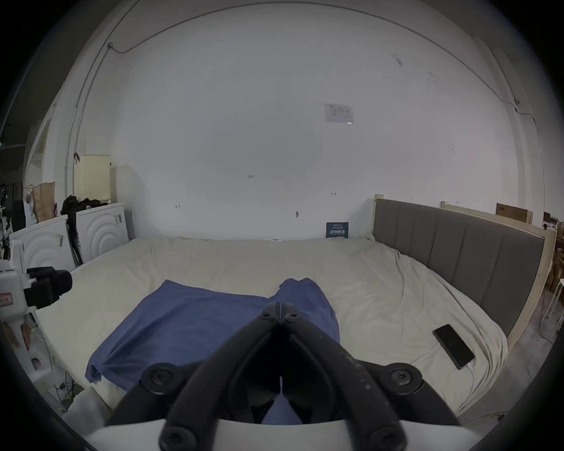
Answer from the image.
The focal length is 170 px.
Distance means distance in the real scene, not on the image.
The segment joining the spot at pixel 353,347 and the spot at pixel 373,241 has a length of 88.0 cm.
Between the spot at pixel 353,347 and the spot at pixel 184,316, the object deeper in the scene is the spot at pixel 184,316.
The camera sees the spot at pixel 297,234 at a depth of 128.9 cm.
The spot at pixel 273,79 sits 105.3 cm from the camera.
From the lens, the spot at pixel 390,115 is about 107.6 cm away.
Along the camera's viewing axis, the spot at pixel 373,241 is 106.2 cm out.
